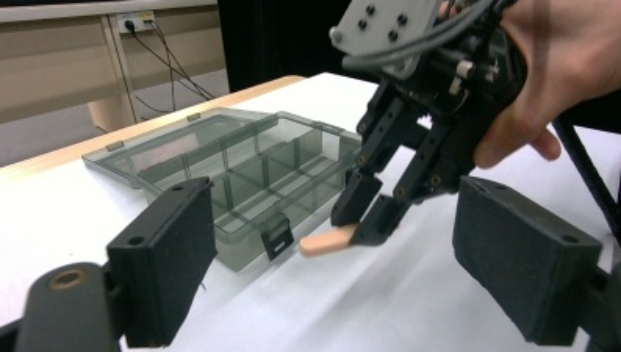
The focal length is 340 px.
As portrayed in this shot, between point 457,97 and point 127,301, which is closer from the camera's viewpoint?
point 127,301

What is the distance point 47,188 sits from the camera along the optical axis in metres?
0.401

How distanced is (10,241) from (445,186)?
389 millimetres

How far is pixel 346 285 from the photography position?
0.846 ft

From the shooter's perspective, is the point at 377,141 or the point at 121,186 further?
the point at 121,186

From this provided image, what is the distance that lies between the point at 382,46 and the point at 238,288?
0.655 ft

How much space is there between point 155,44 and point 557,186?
1154 millimetres

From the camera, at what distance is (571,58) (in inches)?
6.01

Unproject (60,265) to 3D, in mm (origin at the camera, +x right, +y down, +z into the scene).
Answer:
(-216, 77, 289)

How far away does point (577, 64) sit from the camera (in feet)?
0.497

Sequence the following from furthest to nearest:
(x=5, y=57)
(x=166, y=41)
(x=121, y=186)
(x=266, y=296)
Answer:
(x=166, y=41) > (x=5, y=57) > (x=121, y=186) > (x=266, y=296)

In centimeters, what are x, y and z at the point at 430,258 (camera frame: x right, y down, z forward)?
(9.8, 6.8, 27.8)

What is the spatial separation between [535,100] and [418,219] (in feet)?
0.598

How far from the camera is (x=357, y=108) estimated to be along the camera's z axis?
584mm

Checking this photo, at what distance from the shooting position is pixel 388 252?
0.286 meters

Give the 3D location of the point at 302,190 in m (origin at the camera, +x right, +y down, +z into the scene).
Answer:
(-0.007, 0.013, 0.314)

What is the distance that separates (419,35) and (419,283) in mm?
184

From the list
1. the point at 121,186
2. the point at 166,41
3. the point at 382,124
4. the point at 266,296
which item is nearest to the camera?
the point at 382,124

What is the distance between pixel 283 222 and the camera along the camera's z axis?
0.276 m

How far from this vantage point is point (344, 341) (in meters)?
0.219

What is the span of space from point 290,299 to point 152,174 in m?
0.221

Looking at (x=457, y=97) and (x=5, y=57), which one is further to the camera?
(x=5, y=57)

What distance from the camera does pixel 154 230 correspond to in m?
0.068
